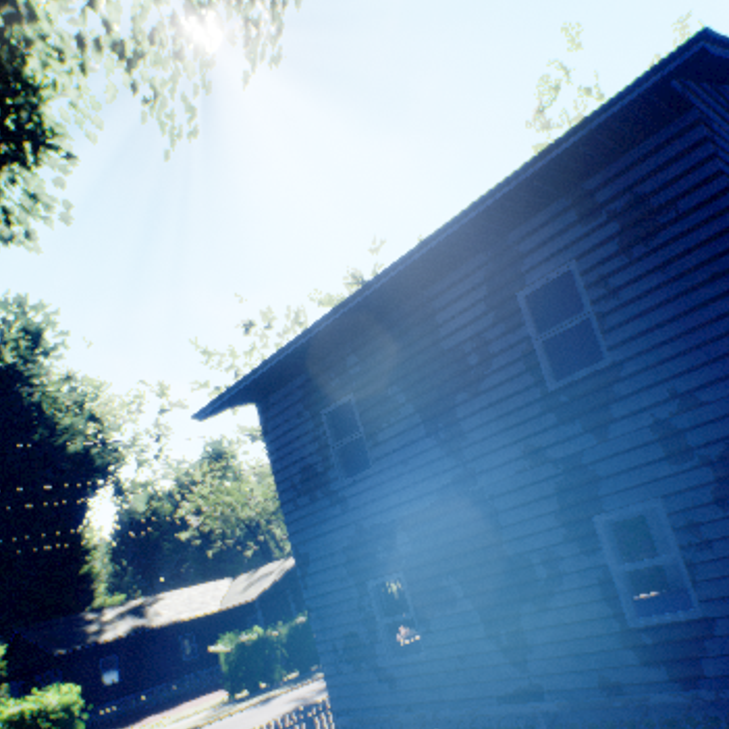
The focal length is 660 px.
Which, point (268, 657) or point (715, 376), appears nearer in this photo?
point (715, 376)

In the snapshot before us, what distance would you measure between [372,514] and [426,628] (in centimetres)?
232

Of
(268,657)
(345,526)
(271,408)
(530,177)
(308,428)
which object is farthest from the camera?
(268,657)

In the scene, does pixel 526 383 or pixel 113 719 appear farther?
pixel 113 719

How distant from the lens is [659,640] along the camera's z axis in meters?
8.32

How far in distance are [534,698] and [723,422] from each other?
508cm

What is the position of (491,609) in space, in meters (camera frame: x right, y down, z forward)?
(2.06, 4.01, 10.29)

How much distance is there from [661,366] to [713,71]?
13.0 feet

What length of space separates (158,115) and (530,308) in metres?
7.20

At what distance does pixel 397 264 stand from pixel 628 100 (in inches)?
150

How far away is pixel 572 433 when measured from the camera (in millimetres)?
9409

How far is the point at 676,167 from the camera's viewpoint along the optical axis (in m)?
8.57

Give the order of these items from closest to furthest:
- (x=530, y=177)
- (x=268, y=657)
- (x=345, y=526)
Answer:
(x=530, y=177) < (x=345, y=526) < (x=268, y=657)

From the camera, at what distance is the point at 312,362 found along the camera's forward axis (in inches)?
530

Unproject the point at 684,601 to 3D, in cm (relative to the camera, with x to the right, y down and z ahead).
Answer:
(782, 581, 1530)

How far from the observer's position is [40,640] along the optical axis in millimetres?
37384

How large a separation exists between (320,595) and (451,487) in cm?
434

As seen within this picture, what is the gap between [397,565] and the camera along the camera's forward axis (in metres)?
11.8

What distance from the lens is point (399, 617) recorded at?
11788 millimetres

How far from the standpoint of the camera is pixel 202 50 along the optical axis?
1298 cm

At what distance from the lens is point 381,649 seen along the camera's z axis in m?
12.1

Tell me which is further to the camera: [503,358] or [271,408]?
[271,408]

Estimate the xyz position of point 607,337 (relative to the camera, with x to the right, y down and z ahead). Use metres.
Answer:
(3.35, -0.32, 9.11)
